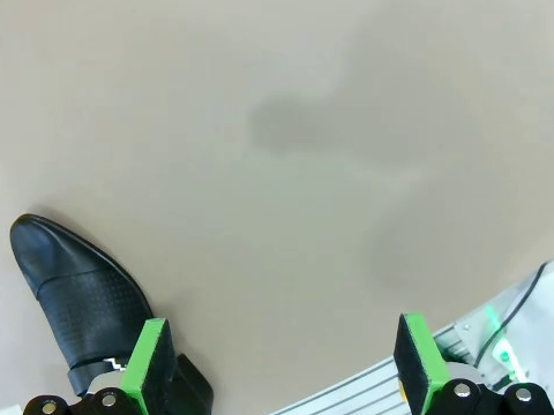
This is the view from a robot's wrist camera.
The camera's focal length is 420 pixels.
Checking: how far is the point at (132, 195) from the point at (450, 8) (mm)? 288 mm or so.
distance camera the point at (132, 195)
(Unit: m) It's about 0.336 m away.
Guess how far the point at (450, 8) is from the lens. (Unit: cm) I'd estimate 25.6 cm.
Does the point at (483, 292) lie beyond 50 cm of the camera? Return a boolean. false
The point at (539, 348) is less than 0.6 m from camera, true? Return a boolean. true
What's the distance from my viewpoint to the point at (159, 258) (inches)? 14.0 in from the camera.
